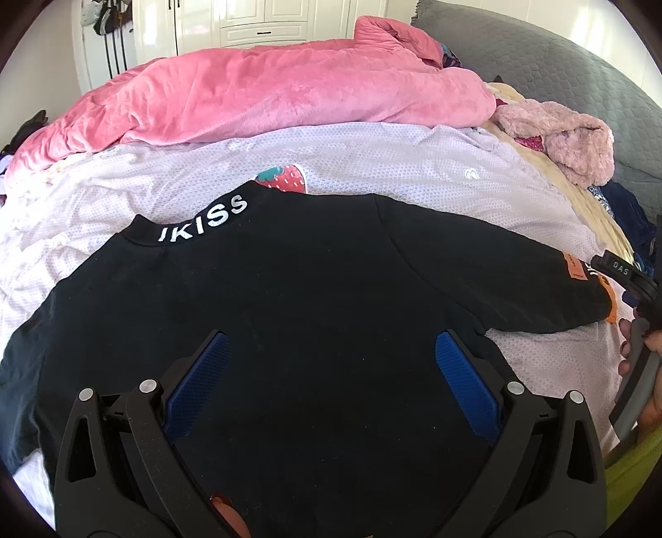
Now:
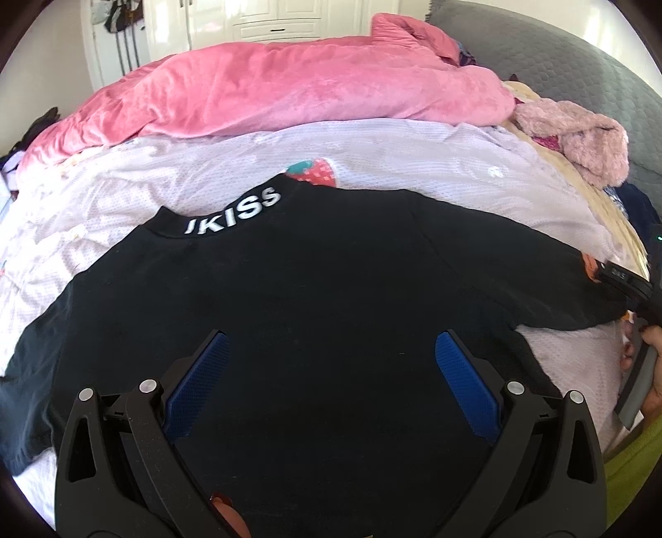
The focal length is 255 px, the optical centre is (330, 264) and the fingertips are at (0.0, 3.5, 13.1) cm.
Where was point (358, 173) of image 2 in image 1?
[327, 178]
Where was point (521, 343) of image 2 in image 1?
[490, 348]
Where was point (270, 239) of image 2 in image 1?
[242, 245]
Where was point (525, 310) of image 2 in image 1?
[494, 314]
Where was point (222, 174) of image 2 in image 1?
[195, 182]
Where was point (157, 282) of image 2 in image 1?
[132, 289]
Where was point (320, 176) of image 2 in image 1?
[290, 182]
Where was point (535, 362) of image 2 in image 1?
[507, 367]
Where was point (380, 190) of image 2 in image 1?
[348, 195]
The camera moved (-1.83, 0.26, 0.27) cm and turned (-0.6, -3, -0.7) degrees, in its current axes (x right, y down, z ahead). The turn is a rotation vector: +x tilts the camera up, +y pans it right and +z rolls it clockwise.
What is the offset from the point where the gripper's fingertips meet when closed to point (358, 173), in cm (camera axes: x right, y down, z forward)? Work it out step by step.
Same point in image 1: (327, 178)
Lens distortion: too large to triangulate
Depth by eye ~ 26.9 cm
Right of the camera ~ 3.1 cm
Down from the camera ~ -10.0 cm
Offset = (right, down, depth) - fingertips = (3.1, -10.0, 26.9) - (0.0, 3.5, 13.1) = (3.1, -13.5, 13.8) cm
Between the fingers? no
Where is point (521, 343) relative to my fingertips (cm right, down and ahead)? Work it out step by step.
Same point in image 1: (490, 348)
Lens distortion: too large to triangulate
Depth by eye ~ 15.1 cm
Right of the camera ~ 14.8 cm
Down from the camera ~ 6.2 cm
Offset = (right, down, depth) - fingertips = (14.8, 6.2, 15.1) - (0.0, 3.5, 13.1) = (14.8, 2.7, 2.0) cm
Between the fingers? no
